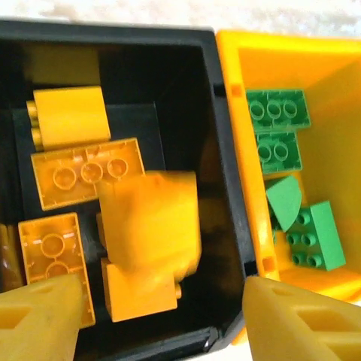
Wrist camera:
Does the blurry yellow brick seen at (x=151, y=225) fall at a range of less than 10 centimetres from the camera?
No.
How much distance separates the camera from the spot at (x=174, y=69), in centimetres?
17.2
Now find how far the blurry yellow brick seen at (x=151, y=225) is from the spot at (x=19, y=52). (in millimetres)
102
